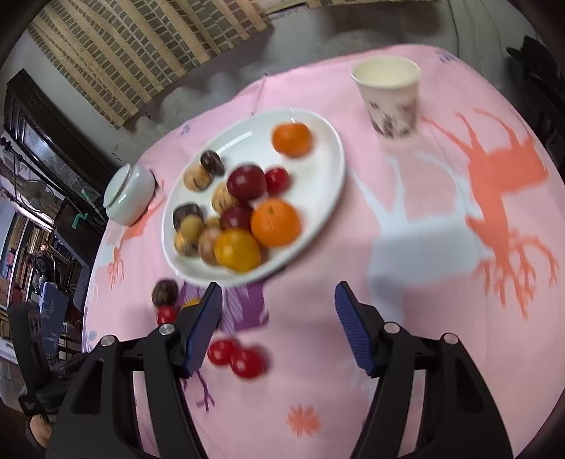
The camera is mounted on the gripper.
Q1. What's the z-distance of the paper cup from the camera, in cm? Answer in a sentence.
A1. It's about 18.0 centimetres away.

Q2. Let's figure out how wide the orange seen at <275, 222> is. Report lengths in cm. Tell me briefly.
A2. Maybe 4.4 centimetres.

Q3. Can you tell how far the orange seen at <275, 222> is from the camera, in cm? Tell me briefly.
A3. Maybe 18.3 centimetres.

Q4. Not the pixel distance, the real one: how far is the orange seen at <275, 222> from the paper cup seen at <375, 80>, in cm? Answer in a sentence.
A4. It comes to 19.2 centimetres.

